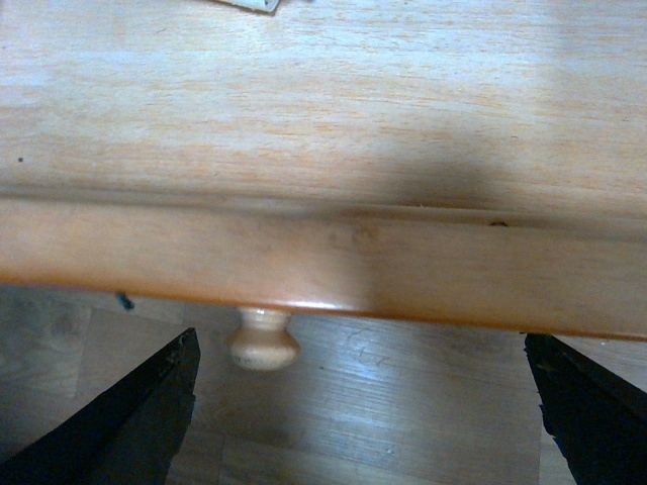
<question>what is distance of the surface at (466,24) to the camera</question>
<answer>16.2 cm</answer>
<question>How far off is the surface at (108,90) from whoever took this picture?</question>
<answer>18.0 cm</answer>
<question>Estimate the distance from the camera to the knob @ (264,337).</question>
<answer>11.3 cm</answer>
<question>Distance between the surface at (342,293) and the surface at (616,93) please</question>
<answer>15.2 cm</answer>
